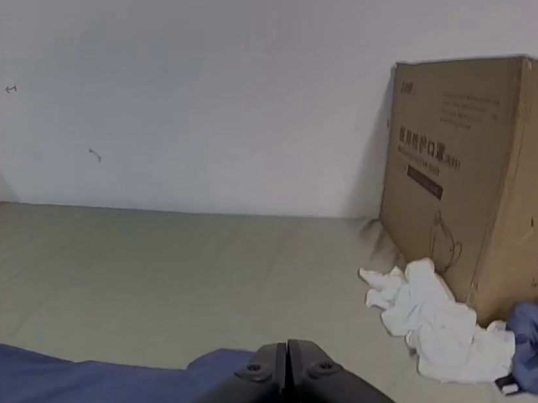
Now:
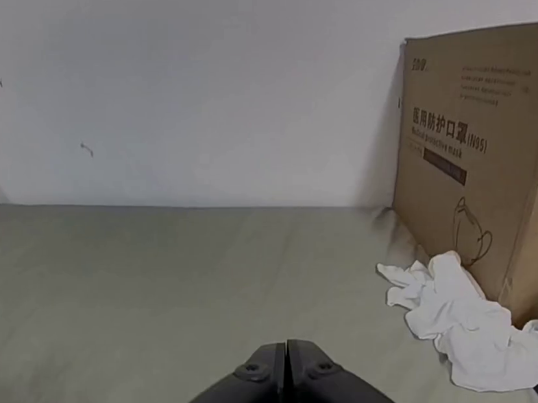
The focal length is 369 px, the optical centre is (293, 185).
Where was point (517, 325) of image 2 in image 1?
[482, 325]
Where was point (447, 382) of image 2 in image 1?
[414, 373]
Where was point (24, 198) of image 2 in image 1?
[32, 197]
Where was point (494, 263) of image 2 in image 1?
[462, 270]
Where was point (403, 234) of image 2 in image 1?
[386, 243]
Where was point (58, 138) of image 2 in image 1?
[68, 143]
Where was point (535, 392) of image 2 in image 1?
[495, 385]
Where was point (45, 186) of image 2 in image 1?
[52, 187]
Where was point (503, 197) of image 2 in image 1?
[472, 211]
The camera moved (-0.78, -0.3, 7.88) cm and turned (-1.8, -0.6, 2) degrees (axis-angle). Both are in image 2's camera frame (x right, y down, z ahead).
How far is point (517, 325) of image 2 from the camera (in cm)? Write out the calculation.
Match in image 1: (482, 325)
Lens distortion: too large to triangulate
Depth by eye ≈ 51.4 cm
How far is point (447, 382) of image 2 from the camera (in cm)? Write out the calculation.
Match in image 1: (414, 373)
Lens distortion: too large to triangulate
Depth by eye ≈ 42.9 cm
